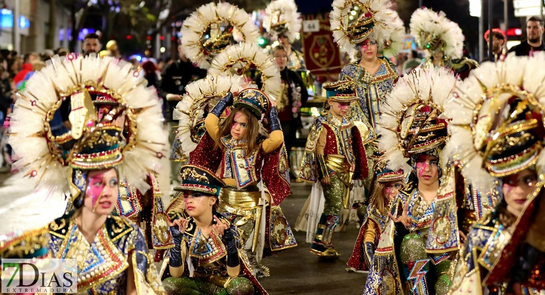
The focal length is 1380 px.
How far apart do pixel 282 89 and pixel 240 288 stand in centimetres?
1185

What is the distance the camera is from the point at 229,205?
1211cm

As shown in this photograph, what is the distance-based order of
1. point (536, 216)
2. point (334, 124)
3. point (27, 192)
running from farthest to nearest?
point (27, 192)
point (334, 124)
point (536, 216)

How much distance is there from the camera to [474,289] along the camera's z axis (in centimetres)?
659

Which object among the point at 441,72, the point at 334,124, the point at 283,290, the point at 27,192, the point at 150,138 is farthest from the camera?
the point at 27,192

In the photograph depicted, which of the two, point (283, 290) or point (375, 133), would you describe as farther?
point (375, 133)

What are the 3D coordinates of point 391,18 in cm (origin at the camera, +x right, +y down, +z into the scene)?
(142, -154, 1656)

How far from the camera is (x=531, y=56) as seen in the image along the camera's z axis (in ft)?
22.6

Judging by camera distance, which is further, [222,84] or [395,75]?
[395,75]

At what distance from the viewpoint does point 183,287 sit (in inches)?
401

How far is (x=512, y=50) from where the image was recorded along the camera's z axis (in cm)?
1847

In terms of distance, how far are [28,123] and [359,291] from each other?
5.75 metres

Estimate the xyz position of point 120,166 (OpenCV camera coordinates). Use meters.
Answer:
(-0.79, 0.10, 7.17)

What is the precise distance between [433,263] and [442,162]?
697 mm

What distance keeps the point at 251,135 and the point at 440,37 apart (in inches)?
323

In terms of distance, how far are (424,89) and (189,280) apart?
2309mm

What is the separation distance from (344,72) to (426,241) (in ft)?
22.4

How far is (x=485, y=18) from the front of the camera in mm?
22368

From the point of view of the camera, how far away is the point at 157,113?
7444 millimetres

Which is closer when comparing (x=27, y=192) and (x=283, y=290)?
(x=283, y=290)

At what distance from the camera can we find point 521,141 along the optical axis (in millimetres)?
6215

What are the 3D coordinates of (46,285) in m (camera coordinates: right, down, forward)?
(-1.11, 0.68, 6.80)

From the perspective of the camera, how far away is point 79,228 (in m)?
7.09
